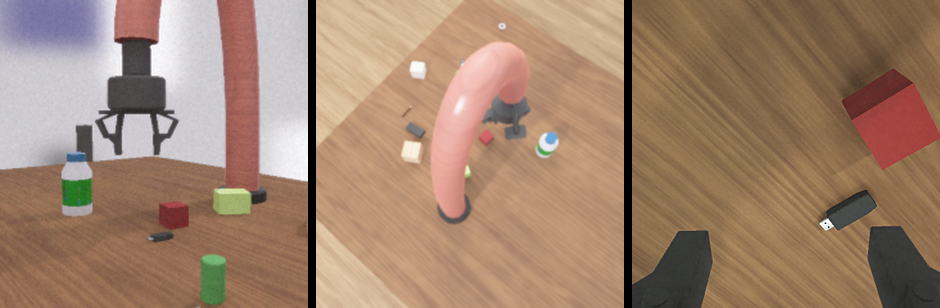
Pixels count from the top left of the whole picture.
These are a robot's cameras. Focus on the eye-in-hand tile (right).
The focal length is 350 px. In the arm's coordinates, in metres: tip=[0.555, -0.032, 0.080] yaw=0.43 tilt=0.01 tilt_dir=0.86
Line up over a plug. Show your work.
Plug: pixel (848, 211)
Going straight down, the gripper lands at: (785, 122)
Offset right in the image ≈ 0.036 m
Offset up in the image ≈ -0.054 m
Image right, in the arm's axes = (cos(yaw), sin(yaw)) = (cos(0.43), sin(0.43)) = (0.909, 0.417)
Image up, in the arm's axes = (-sin(yaw), cos(yaw)) = (-0.417, 0.909)
Move = offset right × image right + offset up × image up = 0.036 × (0.909, 0.417) + (-0.054) × (-0.417, 0.909) = (0.055, -0.034) m
Target = tip + move = (0.555, -0.032) + (0.055, -0.034) = (0.610, -0.066) m
Length of the move = √(0.055² + (-0.034)²) = 0.065 m
Lined up before the move (within 0.02 m)? 0.065 ≥ 0.02, so no
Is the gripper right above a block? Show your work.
Block: pixel (891, 118)
Going straight down, the gripper lands at: (785, 122)
Offset right in the image ≈ 0.048 m
Offset up in the image ≈ 0.012 m
Image right, in the arm's axes = (cos(yaw), sin(yaw)) = (cos(0.43), sin(0.43)) = (0.909, 0.417)
Image up, in the arm's axes = (-sin(yaw), cos(yaw)) = (-0.417, 0.909)
Move = offset right × image right + offset up × image up = 0.048 × (0.909, 0.417) + 0.012 × (-0.417, 0.909) = (0.039, 0.031) m
Target = tip + move = (0.555, -0.032) + (0.039, 0.031) = (0.594, -0.001) m
Length of the move = √(0.039² + 0.031²) = 0.050 m
Lined up (within 0.02 m)? 0.050 ≥ 0.02, so no
